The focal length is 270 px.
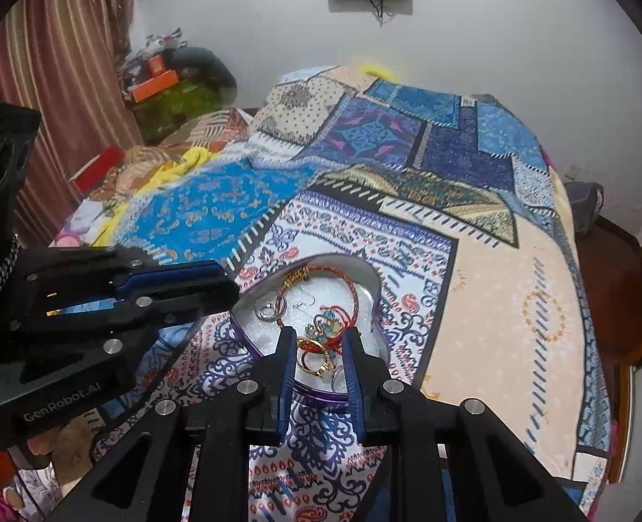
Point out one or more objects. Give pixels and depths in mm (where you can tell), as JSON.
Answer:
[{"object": "gold rings", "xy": [312, 359]}, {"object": "patchwork bedspread", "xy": [489, 295], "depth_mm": 198}, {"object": "red-and-gold bangle", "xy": [323, 272]}, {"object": "striped curtain", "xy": [50, 78]}, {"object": "heart-shaped tin", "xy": [369, 282], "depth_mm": 176}]

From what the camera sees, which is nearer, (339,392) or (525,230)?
(339,392)

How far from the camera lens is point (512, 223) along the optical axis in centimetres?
25.9

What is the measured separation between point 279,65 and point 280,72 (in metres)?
0.047

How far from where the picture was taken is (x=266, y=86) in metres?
1.398

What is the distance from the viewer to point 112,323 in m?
0.072

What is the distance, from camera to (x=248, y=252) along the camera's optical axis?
0.237 meters

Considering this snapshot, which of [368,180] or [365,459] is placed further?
[368,180]

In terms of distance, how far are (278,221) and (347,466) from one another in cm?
21.5

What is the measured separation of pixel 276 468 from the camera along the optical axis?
11.7 cm

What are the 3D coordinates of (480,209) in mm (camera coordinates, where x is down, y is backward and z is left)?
(-60, -268, -186)

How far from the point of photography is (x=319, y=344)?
0.153m

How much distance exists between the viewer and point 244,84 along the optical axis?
1422mm

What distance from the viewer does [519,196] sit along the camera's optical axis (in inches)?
15.49

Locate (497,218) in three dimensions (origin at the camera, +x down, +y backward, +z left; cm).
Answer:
(-5.2, -26.2, -20.7)

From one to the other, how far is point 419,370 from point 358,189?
0.195 m

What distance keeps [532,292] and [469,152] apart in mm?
400

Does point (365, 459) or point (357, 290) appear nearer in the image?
point (365, 459)
